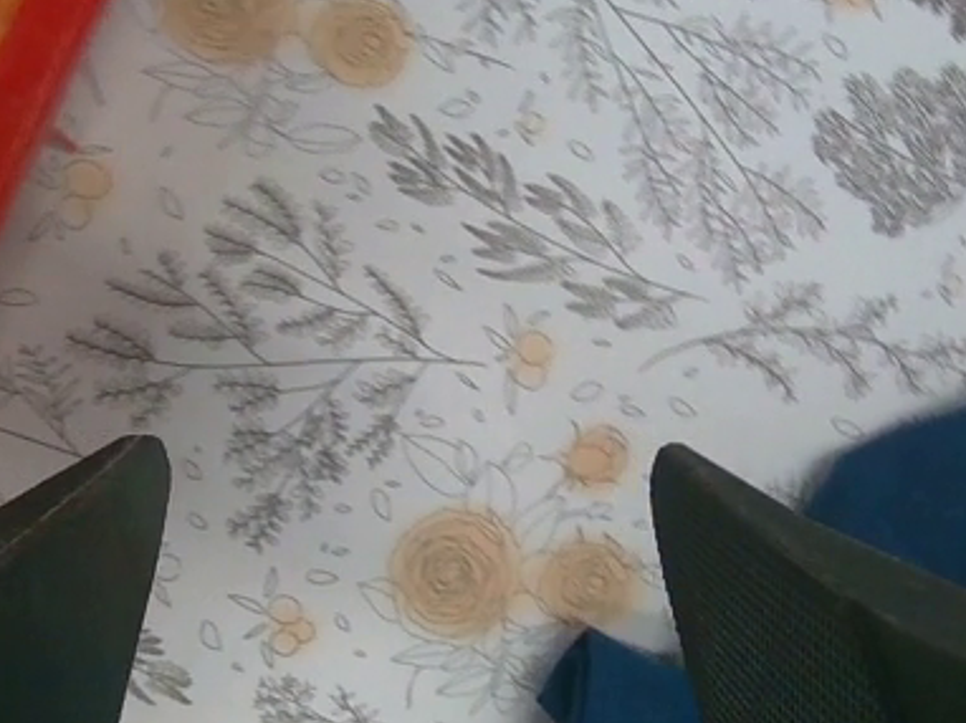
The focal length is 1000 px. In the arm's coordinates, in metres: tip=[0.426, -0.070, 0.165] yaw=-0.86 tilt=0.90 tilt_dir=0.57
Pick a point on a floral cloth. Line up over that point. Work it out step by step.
Floral cloth: at (567, 102)
Spot straight below the gripper: (322, 411)
Gap right in the image ≈ 0.072 m
Gap up in the image ≈ 0.093 m
Image right, in the arm's axes = (cos(yaw), sin(yaw)) = (cos(-0.86), sin(-0.86)) = (0.652, -0.758)
Image up, in the arm's axes = (-sin(yaw), cos(yaw)) = (0.758, 0.652)
Move = gap right * image right + gap up * image up = 0.072 * (0.652, -0.758) + 0.093 * (0.758, 0.652) = (0.117, 0.006) m
Target = tip + move = (0.426, -0.070) + (0.117, 0.006) = (0.543, -0.064) m
Length of the move = sqrt(0.117^2 + 0.006^2) = 0.117 m
Lined up before moving (within 0.02 m)? 0.117 >= 0.02, so no
